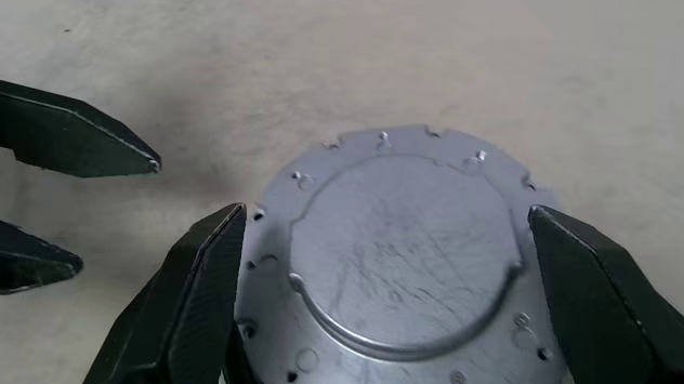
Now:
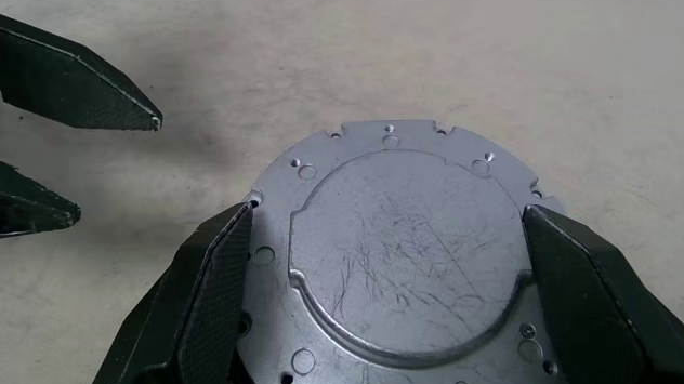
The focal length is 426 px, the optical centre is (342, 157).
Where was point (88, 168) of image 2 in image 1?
[105, 209]
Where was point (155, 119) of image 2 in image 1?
[153, 162]
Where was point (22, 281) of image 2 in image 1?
[53, 322]
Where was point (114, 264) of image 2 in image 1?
hidden
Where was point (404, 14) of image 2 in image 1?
[391, 25]
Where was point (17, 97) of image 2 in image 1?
[27, 156]
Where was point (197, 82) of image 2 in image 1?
[200, 116]
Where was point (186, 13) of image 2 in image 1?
[185, 51]
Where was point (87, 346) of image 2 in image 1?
hidden
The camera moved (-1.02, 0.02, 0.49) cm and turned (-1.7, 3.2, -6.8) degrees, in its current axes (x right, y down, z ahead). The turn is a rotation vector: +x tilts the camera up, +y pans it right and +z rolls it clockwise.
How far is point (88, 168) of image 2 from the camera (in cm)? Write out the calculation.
In image 1: (105, 209)
Lens distortion: small
Corrected for the turn = (105, 209) rotated by (1.7, -3.2, 6.8) degrees = (69, 167)
Shift in x = 69 - 88 = -19 px
Pixels from centre = 69 - 342 = -273 px
Depth = (focal length * move right - pixels from centre * move ahead) / shift = (426 * (-1.02) - (-273) * 0.49) / (-19) = (-434.52 - (-133.77)) / (-19) = -300.75 / (-19) = 15.8 cm
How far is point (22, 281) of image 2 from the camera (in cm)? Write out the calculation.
In image 1: (53, 322)
Lens distortion: small
Corrected for the turn = (53, 322) rotated by (1.7, -3.2, 6.8) degrees = (2, 276)
Shift in x = 2 - 22 = -20 px
Pixels from centre = 2 - 342 = -340 px
Depth = (focal length * move right - pixels from centre * move ahead) / shift = (426 * (-1.02) - (-340) * 0.49) / (-20) = (-434.52 - (-166.6)) / (-20) = -267.92 / (-20) = 13.4 cm
